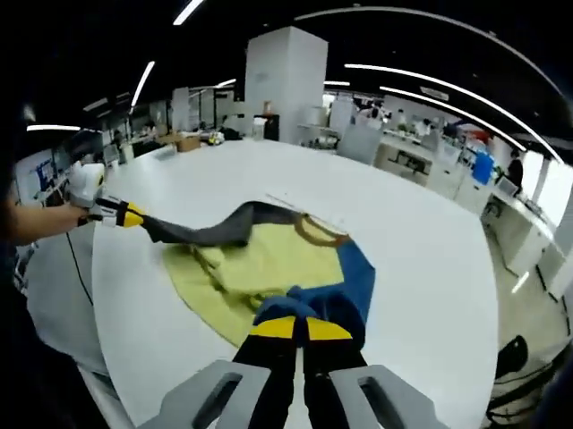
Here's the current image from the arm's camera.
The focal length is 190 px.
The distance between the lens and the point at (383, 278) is 1.1 feet.
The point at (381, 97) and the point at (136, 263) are 21.7 feet apart.
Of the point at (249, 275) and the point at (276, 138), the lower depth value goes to the point at (249, 275).
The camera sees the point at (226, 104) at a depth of 14.2 feet.
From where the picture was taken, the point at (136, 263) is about 1.0 feet away.
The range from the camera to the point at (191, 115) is 14.3 feet.
